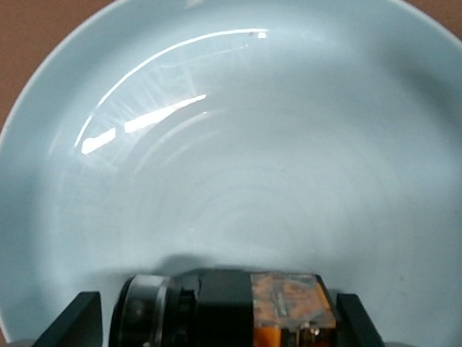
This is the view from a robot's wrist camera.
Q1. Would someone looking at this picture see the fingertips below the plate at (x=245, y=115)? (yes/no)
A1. yes

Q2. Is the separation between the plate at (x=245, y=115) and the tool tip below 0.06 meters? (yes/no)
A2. no

